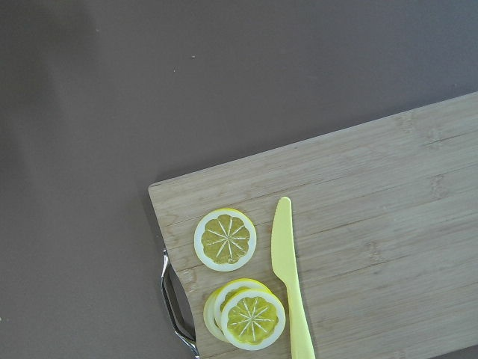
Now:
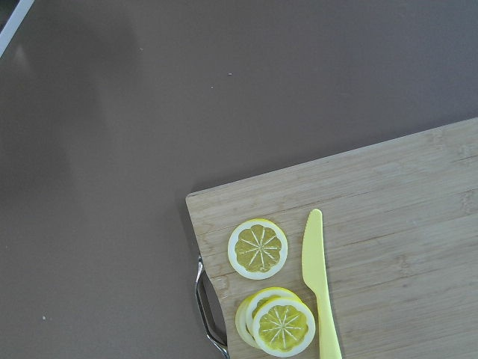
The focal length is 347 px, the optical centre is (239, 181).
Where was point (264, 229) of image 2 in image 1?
[232, 218]
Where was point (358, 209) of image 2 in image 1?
[327, 195]
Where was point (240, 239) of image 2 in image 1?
[207, 230]
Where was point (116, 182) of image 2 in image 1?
[73, 173]
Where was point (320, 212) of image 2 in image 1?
[289, 199]
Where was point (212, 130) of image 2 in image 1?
[175, 116]
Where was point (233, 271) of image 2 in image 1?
[200, 264]
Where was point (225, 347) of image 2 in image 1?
[194, 342]
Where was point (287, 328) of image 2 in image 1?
[256, 321]
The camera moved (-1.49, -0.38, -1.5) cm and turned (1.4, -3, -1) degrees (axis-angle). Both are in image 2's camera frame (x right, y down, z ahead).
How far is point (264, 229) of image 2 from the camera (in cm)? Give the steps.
Match in image 1: (232, 218)
Lens distortion: small
With the camera's turn undone = (232, 218) rotated by (-1.4, 3, 1) degrees = (249, 227)
Parallax in x = 249 − 264 = -15 px
Pixels from centre = 249 − 239 = 10 px
Depth = (focal length × move right − pixels from centre × move ahead) / parallax = (347 × (-1.49) − 10 × (-1.5)) / (-15) = (-517.03 − (-15)) / (-15) = -502.03 / (-15) = 33.5 cm
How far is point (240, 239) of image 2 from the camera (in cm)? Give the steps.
Match in image 1: (207, 230)
Lens distortion: small
With the camera's turn undone = (207, 230) rotated by (-1.4, 3, 1) degrees = (224, 238)
Parallax in x = 224 − 240 = -16 px
Pixels from centre = 224 − 239 = -15 px
Depth = (focal length × move right − pixels from centre × move ahead) / parallax = (347 × (-1.49) − (-15) × (-1.5)) / (-16) = (-517.03 − 22.5) / (-16) = -539.53 / (-16) = 33.7 cm
